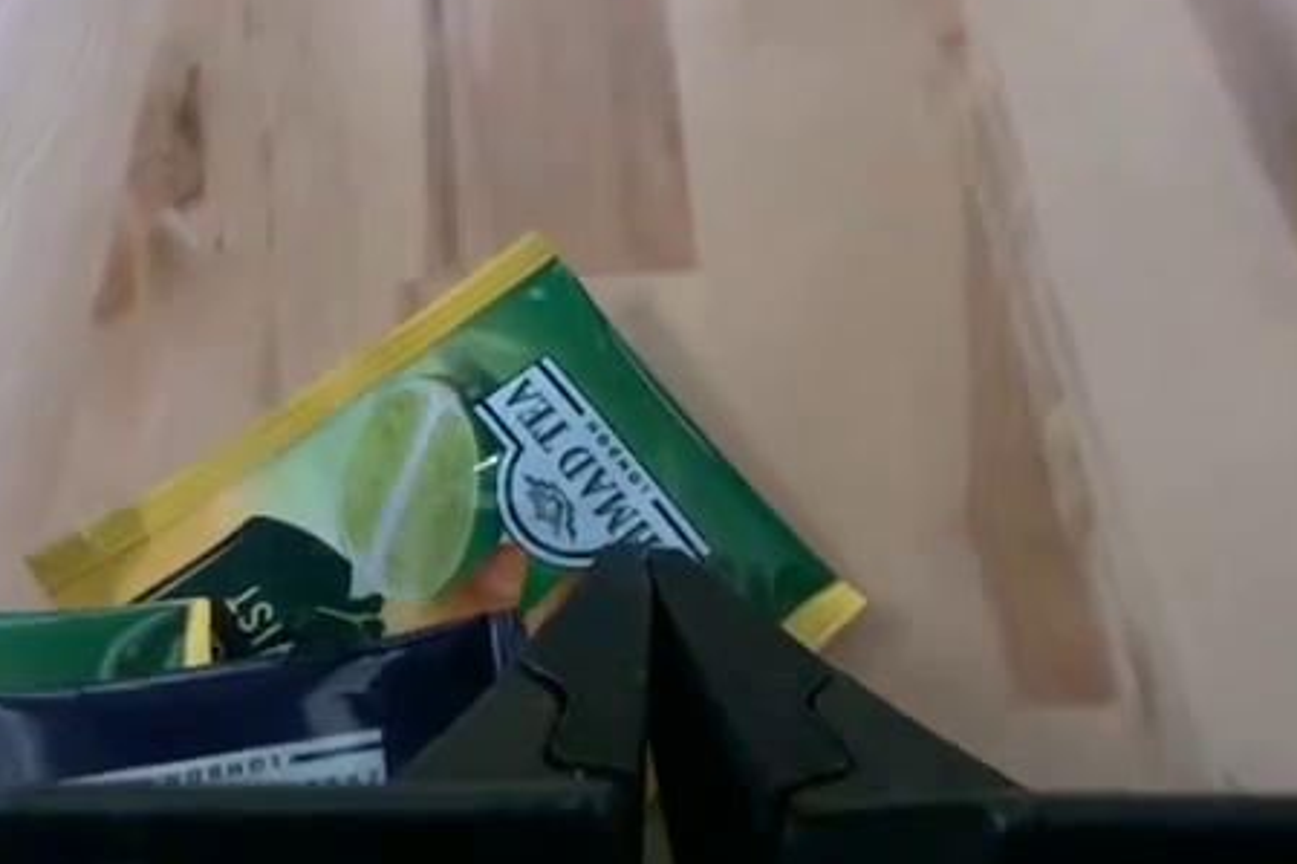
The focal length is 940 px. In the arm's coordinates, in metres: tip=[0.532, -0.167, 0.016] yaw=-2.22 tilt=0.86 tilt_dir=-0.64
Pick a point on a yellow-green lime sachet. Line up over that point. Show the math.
Yellow-green lime sachet: pixel (466, 443)
Spot straight below the gripper: (660, 600)
Gap right in the image ≈ -0.022 m
Gap up in the image ≈ 0.014 m
Image right, in the arm's axes = (cos(yaw), sin(yaw)) = (cos(-2.22), sin(-2.22)) = (-0.605, -0.797)
Image up, in the arm's axes = (-sin(yaw), cos(yaw)) = (0.797, -0.605)
Move = gap right · image right + gap up · image up = -0.022 · (-0.605, -0.797) + 0.014 · (0.797, -0.605) = (0.024, 0.009) m
Goal = tip + move = (0.532, -0.167) + (0.024, 0.009) = (0.556, -0.158) m
Length of the move = √(0.024² + 0.009²) = 0.026 m
Lined up before the move (within 0.02 m)? 0.026 ≥ 0.02, so no
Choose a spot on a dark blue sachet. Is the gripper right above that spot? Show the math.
Dark blue sachet: pixel (194, 732)
Spot straight below the gripper: (660, 600)
Gap right in the image ≈ -0.046 m
Gap up in the image ≈ -0.017 m
Image right, in the arm's axes = (cos(yaw), sin(yaw)) = (cos(-2.22), sin(-2.22)) = (-0.605, -0.797)
Image up, in the arm's axes = (-sin(yaw), cos(yaw)) = (0.797, -0.605)
Move = gap right · image right + gap up · image up = -0.046 · (-0.605, -0.797) + (-0.017) · (0.797, -0.605) = (0.014, 0.047) m
Goal = tip + move = (0.532, -0.167) + (0.014, 0.047) = (0.546, -0.120) m
Length of the move = √(0.014² + 0.047²) = 0.049 m
Lined up (within 0.02 m)? 0.049 ≥ 0.02, so no
